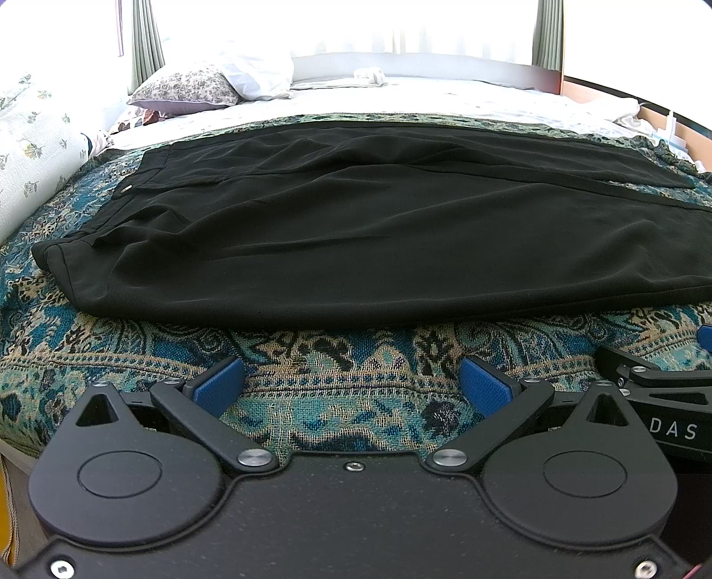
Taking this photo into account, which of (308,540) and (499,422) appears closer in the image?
(308,540)

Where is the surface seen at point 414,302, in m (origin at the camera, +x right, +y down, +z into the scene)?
(0.030, 0.012, 0.166)

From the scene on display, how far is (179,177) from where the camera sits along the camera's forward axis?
1.153 ft

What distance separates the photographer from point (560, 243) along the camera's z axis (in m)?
0.218

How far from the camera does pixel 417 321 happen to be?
165 millimetres

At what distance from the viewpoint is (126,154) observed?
59.3 centimetres

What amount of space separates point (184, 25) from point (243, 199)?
70.27 inches

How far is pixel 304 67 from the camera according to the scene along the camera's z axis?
144.9cm

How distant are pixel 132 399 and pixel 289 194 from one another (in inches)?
8.43

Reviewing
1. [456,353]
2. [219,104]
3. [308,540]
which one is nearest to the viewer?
[308,540]

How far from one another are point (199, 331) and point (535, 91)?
186.6cm

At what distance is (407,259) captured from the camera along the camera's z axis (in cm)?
20.8

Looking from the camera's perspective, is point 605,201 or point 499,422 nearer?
point 499,422

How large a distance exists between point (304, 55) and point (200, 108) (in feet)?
2.555

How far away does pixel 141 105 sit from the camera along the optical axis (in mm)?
906

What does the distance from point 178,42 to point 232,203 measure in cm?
177.8

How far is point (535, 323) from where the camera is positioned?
163mm

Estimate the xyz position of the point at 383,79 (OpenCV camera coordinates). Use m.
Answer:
(0.121, -0.830, 1.203)

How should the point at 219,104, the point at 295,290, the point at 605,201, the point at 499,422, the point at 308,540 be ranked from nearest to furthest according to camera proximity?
the point at 308,540 → the point at 499,422 → the point at 295,290 → the point at 605,201 → the point at 219,104

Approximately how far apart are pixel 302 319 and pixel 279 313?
13 mm

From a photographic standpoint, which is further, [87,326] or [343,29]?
[343,29]

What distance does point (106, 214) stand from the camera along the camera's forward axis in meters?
0.295

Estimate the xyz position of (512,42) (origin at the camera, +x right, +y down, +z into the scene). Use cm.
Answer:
(87.2, -131.2, 133.2)
